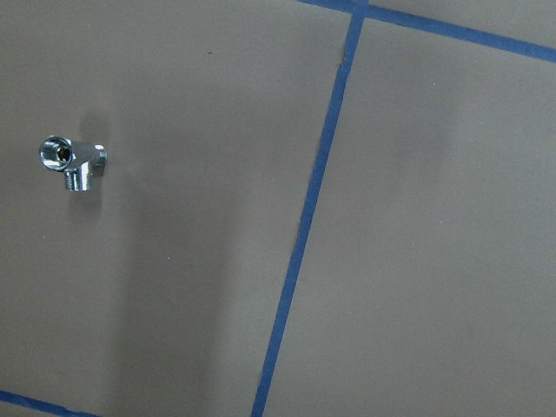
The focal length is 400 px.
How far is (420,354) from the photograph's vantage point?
1.128 ft

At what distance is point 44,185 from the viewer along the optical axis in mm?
343

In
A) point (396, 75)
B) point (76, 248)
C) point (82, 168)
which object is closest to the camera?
point (82, 168)

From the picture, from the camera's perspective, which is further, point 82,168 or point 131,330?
point 131,330

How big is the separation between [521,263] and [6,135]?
44.6 cm

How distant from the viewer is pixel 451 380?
1.132 ft

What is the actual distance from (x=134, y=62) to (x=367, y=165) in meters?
0.209

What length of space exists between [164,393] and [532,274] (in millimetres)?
332

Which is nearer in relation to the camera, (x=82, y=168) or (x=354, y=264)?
(x=82, y=168)

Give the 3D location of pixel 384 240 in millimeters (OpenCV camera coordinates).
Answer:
(88, 28, 336)

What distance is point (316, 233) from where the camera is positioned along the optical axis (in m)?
0.338

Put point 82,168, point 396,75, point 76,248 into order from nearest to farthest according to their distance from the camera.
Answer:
point 82,168
point 396,75
point 76,248

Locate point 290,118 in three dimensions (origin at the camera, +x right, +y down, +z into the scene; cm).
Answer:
(0.9, -7.3, 32.9)

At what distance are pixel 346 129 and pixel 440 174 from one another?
0.085 metres

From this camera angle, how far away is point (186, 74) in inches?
12.94

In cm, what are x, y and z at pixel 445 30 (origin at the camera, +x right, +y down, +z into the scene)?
(13.1, -14.0, 31.7)

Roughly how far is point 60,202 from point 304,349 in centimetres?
24.5

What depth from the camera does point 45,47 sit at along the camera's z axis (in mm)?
331

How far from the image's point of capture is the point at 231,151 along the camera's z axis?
1.094 ft

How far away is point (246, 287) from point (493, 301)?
0.683ft

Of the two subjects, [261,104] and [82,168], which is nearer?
[82,168]

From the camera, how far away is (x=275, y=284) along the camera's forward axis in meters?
0.343

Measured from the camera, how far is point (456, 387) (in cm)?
34.6
